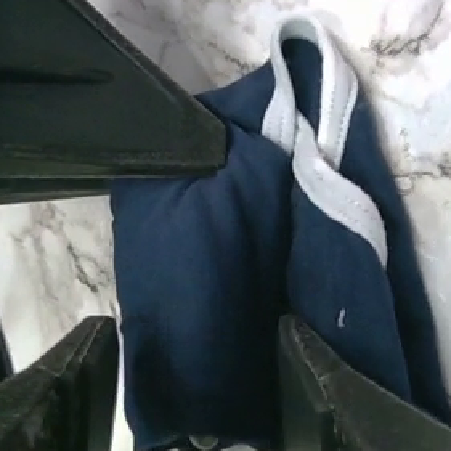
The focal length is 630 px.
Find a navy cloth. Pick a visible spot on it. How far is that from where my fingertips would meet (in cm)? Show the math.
Where the fingertips would meet: pixel (198, 332), depth: about 14.9 cm
Navy cloth: pixel (235, 294), depth: about 14.6 cm
Forward = object depth - fingertip depth = 14.6 - 14.9 = -0.3 cm
Right of the fingertips: about 0.9 cm
Down from the fingertips: about -0.9 cm
Distance = sqrt(forward^2 + right^2 + down^2) = sqrt((-0.3)^2 + 0.9^2 + (-0.9)^2) = 1.3 cm
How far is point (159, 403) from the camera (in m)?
0.15
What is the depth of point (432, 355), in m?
0.13
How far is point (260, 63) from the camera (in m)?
0.18
